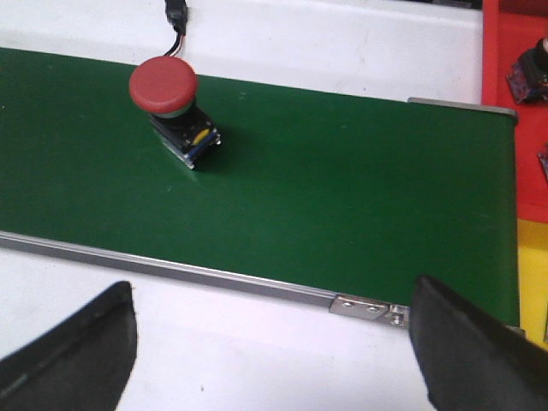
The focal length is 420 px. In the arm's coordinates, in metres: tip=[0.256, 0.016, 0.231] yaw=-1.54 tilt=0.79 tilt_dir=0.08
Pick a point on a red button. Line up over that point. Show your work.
Red button: pixel (164, 81)
Spot straight below the gripper: (297, 362)
Error right in the picture ≈ -0.062 m
Error up in the picture ≈ 0.130 m
Picture right, in the arm's axes = (cos(yaw), sin(yaw)) = (cos(-1.54), sin(-1.54)) = (0.031, -1.000)
Picture up, in the arm's axes = (-sin(yaw), cos(yaw)) = (1.000, 0.031)
Move = error right × picture right + error up × picture up = -0.062 × (0.031, -1.000) + 0.130 × (1.000, 0.031) = (0.128, 0.066) m
Goal = tip + move = (0.256, 0.016) + (0.128, 0.066) = (0.384, 0.082) m
Length of the move = √(0.128² + 0.066²) = 0.144 m
Lined up to begin with (within 0.02 m)? 0.144 ≥ 0.02, so no
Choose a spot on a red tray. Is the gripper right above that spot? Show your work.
Red tray: pixel (515, 23)
Spot straight below the gripper: (297, 362)
Error right in the picture ≈ 0.226 m
Error up in the picture ≈ 0.307 m
Picture right, in the arm's axes = (cos(yaw), sin(yaw)) = (cos(-1.54), sin(-1.54)) = (0.031, -1.000)
Picture up, in the arm's axes = (-sin(yaw), cos(yaw)) = (1.000, 0.031)
Move = error right × picture right + error up × picture up = 0.226 × (0.031, -1.000) + 0.307 × (1.000, 0.031) = (0.314, -0.216) m
Goal = tip + move = (0.256, 0.016) + (0.314, -0.216) = (0.570, -0.200) m
Length of the move = √(0.314² + (-0.216)²) = 0.381 m
Lined up (within 0.02 m)? 0.381 ≥ 0.02, so no
